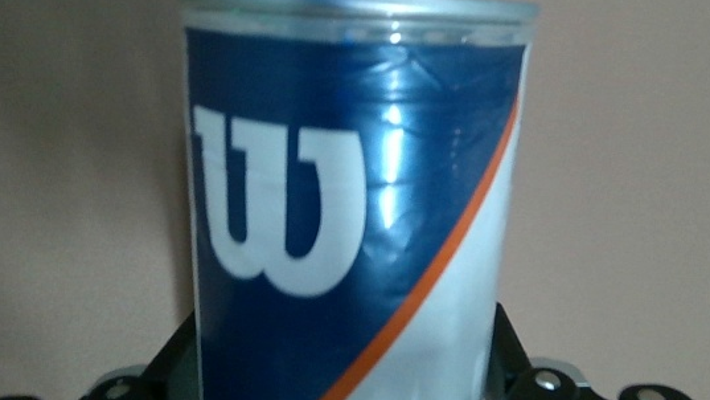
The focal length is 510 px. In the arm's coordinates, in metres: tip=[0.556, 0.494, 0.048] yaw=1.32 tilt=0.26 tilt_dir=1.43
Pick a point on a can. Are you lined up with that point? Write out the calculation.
Can: at (355, 115)
Where the gripper would land: (348, 323)
Error right in the picture: about -0.011 m
Error up in the picture: about 0.070 m
Picture right, in the arm's axes = (cos(yaw), sin(yaw)) = (cos(1.32), sin(1.32)) = (0.248, 0.969)
Picture up, in the arm's axes = (-sin(yaw), cos(yaw)) = (-0.969, 0.248)
Move = error right * picture right + error up * picture up = -0.011 * (0.248, 0.969) + 0.070 * (-0.969, 0.248) = (-0.071, 0.007) m
Goal = tip + move = (0.556, 0.494) + (-0.071, 0.007) = (0.485, 0.501) m
Distance to move = sqrt((-0.071)^2 + 0.007^2) = 0.071 m
Lined up (within 0.02 m)? 0.071 >= 0.02, so no
